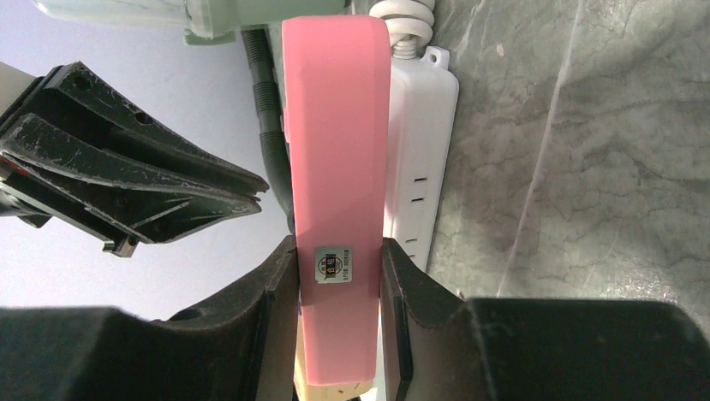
### Would you say the spot at (60, 376) lies more than 6 centimetres from where the camera is?
No

### What's the distance from my viewpoint to the spot at (403, 263)?
11.0 centimetres

### Which is nearest the camera out of the spot at (571, 59) and the spot at (238, 221)?
The spot at (571, 59)

